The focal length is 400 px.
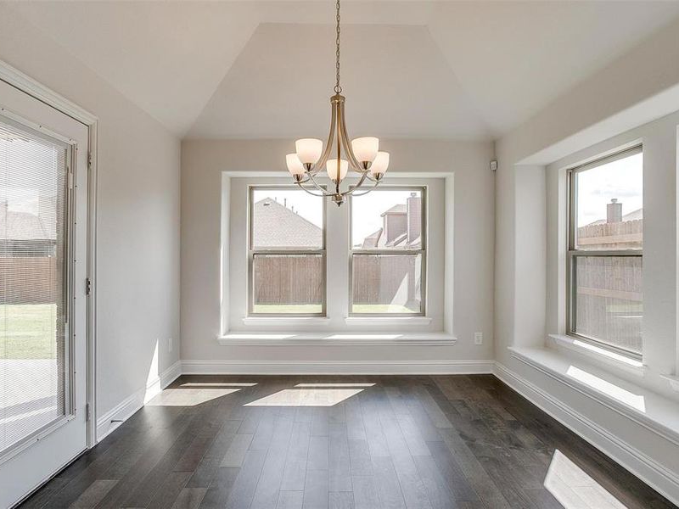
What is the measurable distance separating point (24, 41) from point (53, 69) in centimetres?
23

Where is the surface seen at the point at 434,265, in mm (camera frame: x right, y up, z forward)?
(1103, -133, 4601)

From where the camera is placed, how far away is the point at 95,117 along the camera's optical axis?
2.71 metres

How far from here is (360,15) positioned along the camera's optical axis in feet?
10.2

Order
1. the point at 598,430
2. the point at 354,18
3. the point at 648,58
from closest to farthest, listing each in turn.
the point at 648,58 → the point at 598,430 → the point at 354,18

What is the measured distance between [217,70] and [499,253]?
128 inches

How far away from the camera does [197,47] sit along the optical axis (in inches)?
122

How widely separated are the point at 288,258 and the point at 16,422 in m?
2.92

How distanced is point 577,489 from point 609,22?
266 cm

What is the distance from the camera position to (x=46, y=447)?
227 cm

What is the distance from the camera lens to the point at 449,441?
275 cm

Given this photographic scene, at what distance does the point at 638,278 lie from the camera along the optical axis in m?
2.84

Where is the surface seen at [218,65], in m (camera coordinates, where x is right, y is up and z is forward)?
(-1.03, 1.62, 3.43)

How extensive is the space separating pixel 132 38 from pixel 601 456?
412 cm

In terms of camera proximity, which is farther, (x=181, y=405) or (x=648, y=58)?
(x=181, y=405)

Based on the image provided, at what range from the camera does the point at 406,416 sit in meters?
3.16

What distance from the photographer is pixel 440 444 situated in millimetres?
2713

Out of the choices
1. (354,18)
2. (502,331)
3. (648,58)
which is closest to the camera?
(648,58)

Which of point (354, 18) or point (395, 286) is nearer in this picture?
point (354, 18)

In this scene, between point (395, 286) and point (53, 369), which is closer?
point (53, 369)

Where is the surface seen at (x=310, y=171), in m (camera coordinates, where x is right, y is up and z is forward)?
(-0.17, 0.47, 2.27)

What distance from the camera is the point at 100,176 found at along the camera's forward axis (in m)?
2.77

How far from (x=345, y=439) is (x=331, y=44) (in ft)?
10.1
